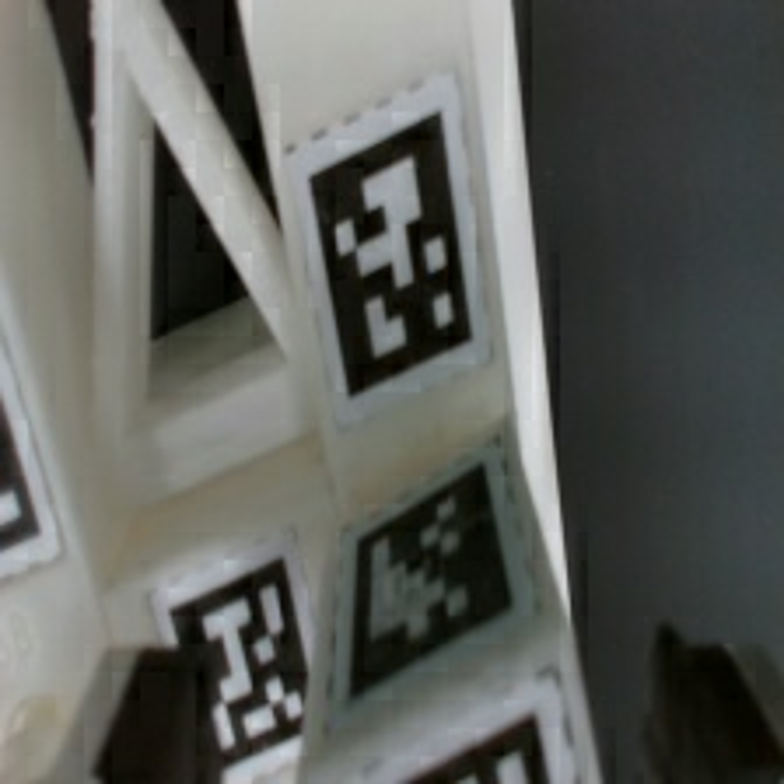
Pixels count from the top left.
Question: What gripper opening do I need for the small tagged block at (386, 204)?
(1) 26 mm
(2) 41 mm
Answer: (1) 26 mm

Question: How far does the small tagged block at (386, 204) lie from the point of view of this shot?
(1) 84 mm
(2) 45 mm
Answer: (1) 84 mm

